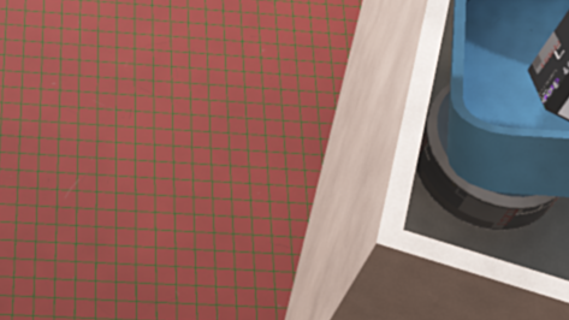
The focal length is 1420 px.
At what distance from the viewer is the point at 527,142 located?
652 millimetres

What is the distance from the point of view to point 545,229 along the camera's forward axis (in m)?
0.792

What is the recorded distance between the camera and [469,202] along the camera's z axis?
762mm

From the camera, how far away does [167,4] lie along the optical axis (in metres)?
0.818

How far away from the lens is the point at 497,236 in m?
0.783

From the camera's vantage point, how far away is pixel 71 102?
0.770 meters

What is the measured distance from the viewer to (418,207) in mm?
781

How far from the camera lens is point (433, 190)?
2.547 ft

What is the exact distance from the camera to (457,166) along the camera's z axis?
67.9 cm
